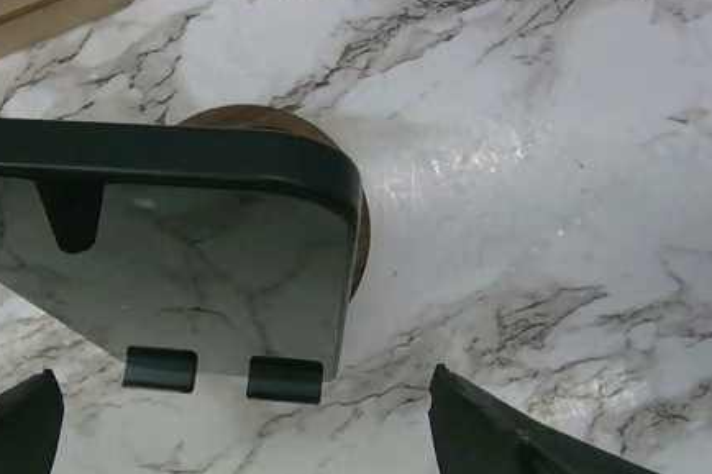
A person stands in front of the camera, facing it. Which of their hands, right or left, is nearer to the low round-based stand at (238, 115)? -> right
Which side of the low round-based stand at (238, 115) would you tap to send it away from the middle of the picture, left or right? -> right
